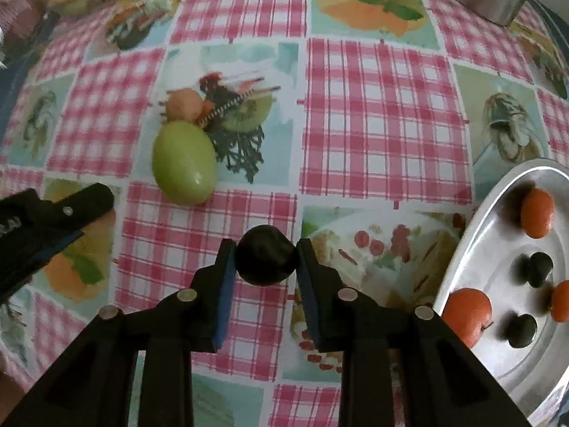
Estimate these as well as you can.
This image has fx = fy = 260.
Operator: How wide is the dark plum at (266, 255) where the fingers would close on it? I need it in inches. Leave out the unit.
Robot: 1
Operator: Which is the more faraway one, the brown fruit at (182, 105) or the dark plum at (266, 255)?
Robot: brown fruit
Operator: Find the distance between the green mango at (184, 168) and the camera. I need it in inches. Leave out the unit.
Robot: 5
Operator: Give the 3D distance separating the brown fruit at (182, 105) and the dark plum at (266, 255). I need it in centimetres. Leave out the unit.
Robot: 11
